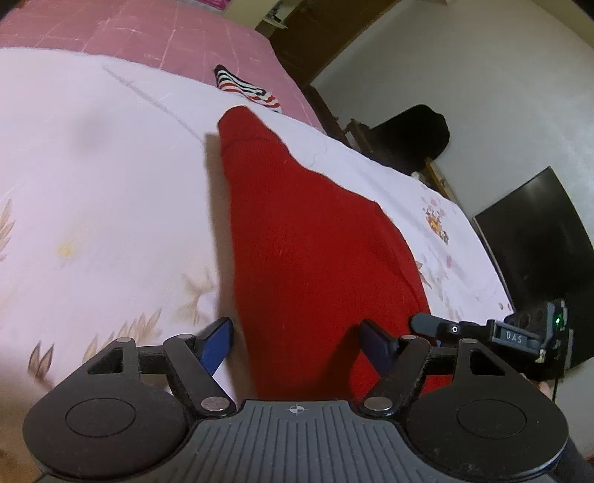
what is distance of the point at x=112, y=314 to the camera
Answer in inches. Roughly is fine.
It's about 4 in away.
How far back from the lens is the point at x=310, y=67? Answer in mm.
It's 2723 mm away.
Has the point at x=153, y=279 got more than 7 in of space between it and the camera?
No
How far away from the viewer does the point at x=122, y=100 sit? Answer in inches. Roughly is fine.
That's 7 in.
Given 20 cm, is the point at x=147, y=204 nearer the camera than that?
Yes
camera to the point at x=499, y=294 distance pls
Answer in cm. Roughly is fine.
Close to 63 cm.
